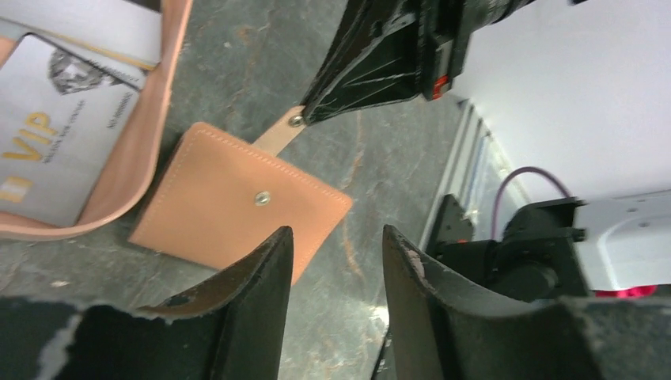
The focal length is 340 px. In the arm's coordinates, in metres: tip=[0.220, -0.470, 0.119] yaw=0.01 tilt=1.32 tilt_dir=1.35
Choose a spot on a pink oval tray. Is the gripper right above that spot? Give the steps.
Pink oval tray: pixel (124, 181)
Where the gripper would land: (229, 261)
Error right in the picture ≈ -0.071 m
Error up in the picture ≈ 0.032 m
Picture right, in the arm's axes = (cos(yaw), sin(yaw)) = (cos(0.01), sin(0.01)) = (1.000, 0.010)
Picture up, in the arm's axes = (-sin(yaw), cos(yaw)) = (-0.010, 1.000)
Move = error right * picture right + error up * picture up = -0.071 * (1.000, 0.010) + 0.032 * (-0.010, 1.000) = (-0.071, 0.031) m
Target = tip + move = (0.220, -0.470) + (-0.071, 0.031) = (0.149, -0.439) m
Distance to move = sqrt((-0.071)^2 + 0.031^2) = 0.077 m
Lined up (within 0.02 m)? 0.077 >= 0.02, so no
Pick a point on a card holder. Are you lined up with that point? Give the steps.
Card holder: pixel (231, 194)
Where the gripper would land: (229, 261)
Error right in the picture ≈ -0.018 m
Error up in the picture ≈ 0.034 m
Picture right, in the arm's axes = (cos(yaw), sin(yaw)) = (cos(0.01), sin(0.01)) = (1.000, 0.010)
Picture up, in the arm's axes = (-sin(yaw), cos(yaw)) = (-0.010, 1.000)
Move = error right * picture right + error up * picture up = -0.018 * (1.000, 0.010) + 0.034 * (-0.010, 1.000) = (-0.018, 0.034) m
Target = tip + move = (0.220, -0.470) + (-0.018, 0.034) = (0.202, -0.436) m
Distance to move = sqrt((-0.018)^2 + 0.034^2) = 0.038 m
Lined up (within 0.02 m)? 0.038 >= 0.02, so no
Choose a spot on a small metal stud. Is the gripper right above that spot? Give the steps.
Small metal stud: pixel (262, 198)
Where the gripper would land: (229, 261)
Error right in the picture ≈ 0.002 m
Error up in the picture ≈ 0.036 m
Picture right, in the arm's axes = (cos(yaw), sin(yaw)) = (cos(0.01), sin(0.01)) = (1.000, 0.010)
Picture up, in the arm's axes = (-sin(yaw), cos(yaw)) = (-0.010, 1.000)
Move = error right * picture right + error up * picture up = 0.002 * (1.000, 0.010) + 0.036 * (-0.010, 1.000) = (0.002, 0.036) m
Target = tip + move = (0.220, -0.470) + (0.002, 0.036) = (0.222, -0.434) m
Distance to move = sqrt(0.002^2 + 0.036^2) = 0.036 m
Lined up (within 0.02 m)? 0.036 >= 0.02, so no
